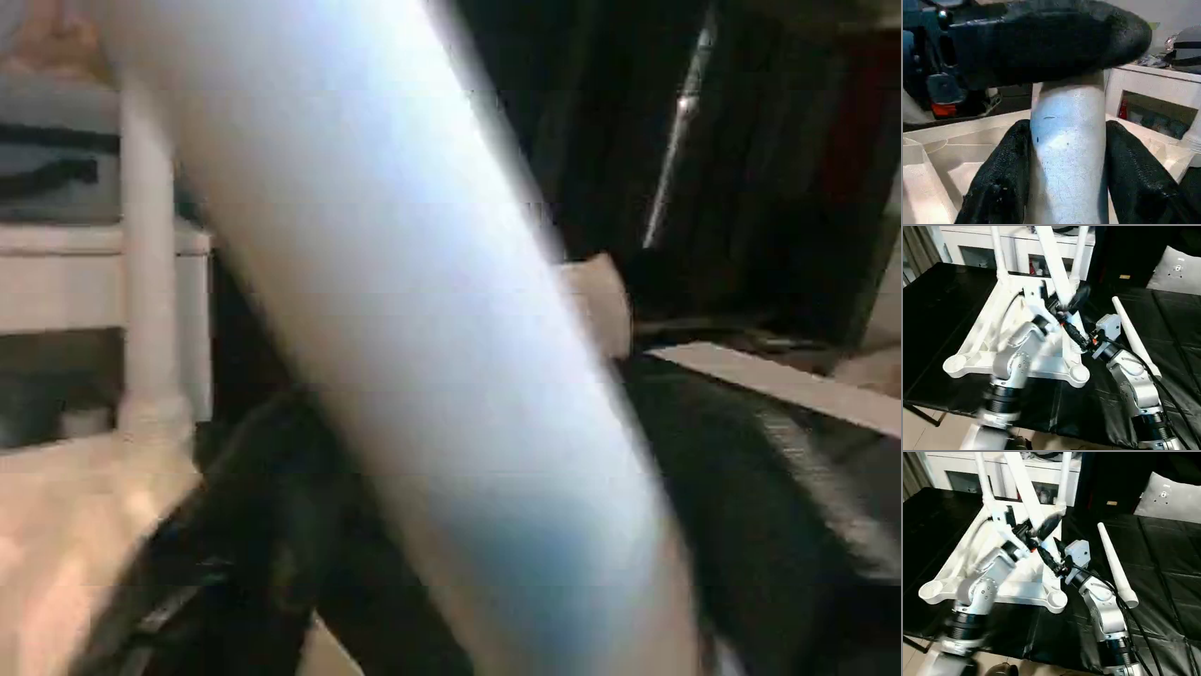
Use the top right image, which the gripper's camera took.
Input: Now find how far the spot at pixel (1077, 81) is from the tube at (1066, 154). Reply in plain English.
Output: Close to 35 mm.
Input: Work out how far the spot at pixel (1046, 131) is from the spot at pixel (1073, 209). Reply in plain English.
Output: Best guess: 36 mm.
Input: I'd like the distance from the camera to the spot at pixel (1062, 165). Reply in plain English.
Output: It's 82 mm away.
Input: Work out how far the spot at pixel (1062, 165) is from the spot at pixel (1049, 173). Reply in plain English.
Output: Around 7 mm, point to point.
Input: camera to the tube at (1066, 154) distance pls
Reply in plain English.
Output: 82 mm from the camera.
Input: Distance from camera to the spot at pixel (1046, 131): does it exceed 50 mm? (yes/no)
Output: yes
